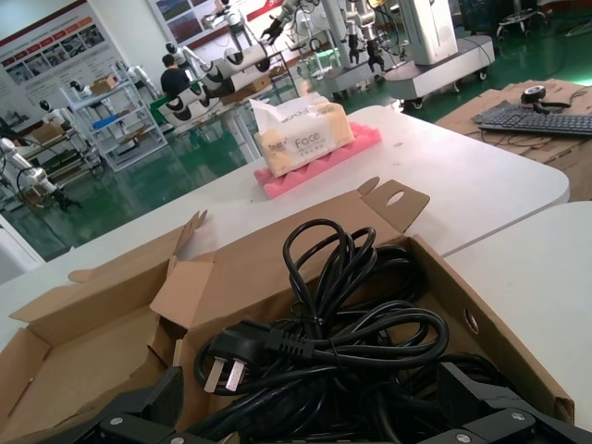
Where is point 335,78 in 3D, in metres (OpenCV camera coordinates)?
(0.353, -1.364, 3.380)

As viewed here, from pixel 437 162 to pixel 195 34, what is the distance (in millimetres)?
6808

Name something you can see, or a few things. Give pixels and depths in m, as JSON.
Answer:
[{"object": "keyboard", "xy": [536, 115], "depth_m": 1.249}]

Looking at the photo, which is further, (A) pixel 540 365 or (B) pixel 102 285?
(B) pixel 102 285

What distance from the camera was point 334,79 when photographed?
133.48 inches

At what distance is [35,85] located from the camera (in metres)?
5.754

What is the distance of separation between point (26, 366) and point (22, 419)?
0.085 meters

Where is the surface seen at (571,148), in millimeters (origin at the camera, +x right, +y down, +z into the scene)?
(798, -220, 1044)

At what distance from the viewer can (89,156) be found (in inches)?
233.80

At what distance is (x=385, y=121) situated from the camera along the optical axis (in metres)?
0.723

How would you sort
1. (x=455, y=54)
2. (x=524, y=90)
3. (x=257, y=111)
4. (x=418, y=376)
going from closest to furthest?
1. (x=418, y=376)
2. (x=257, y=111)
3. (x=524, y=90)
4. (x=455, y=54)

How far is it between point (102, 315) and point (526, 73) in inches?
107.20

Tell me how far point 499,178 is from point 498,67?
8.982ft

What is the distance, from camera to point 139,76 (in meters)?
5.981

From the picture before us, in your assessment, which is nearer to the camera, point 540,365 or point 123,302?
point 540,365

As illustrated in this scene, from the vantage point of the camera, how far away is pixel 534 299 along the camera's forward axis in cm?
27.8

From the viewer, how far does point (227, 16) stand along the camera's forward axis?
5.963m

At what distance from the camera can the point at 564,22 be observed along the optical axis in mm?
2884
